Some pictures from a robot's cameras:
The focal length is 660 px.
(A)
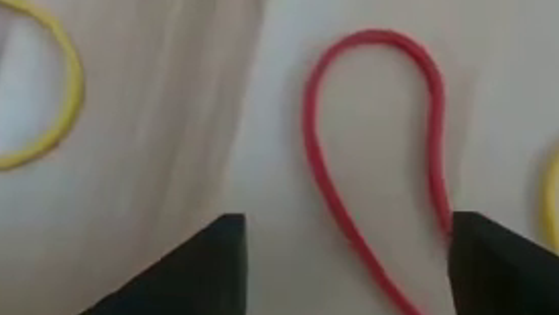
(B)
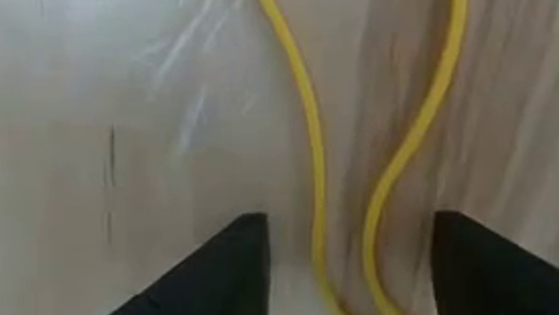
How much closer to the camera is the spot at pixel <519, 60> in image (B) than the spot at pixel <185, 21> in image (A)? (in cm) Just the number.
3.1
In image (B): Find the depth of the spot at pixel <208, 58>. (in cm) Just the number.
9.5
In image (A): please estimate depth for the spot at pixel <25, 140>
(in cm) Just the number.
11.8
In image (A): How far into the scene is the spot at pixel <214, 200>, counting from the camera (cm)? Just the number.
12.2
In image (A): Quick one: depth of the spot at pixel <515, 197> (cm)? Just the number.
12.9
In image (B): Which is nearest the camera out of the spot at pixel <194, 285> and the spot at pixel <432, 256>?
spot at pixel <194, 285>
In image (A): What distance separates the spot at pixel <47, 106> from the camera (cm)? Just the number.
11.9
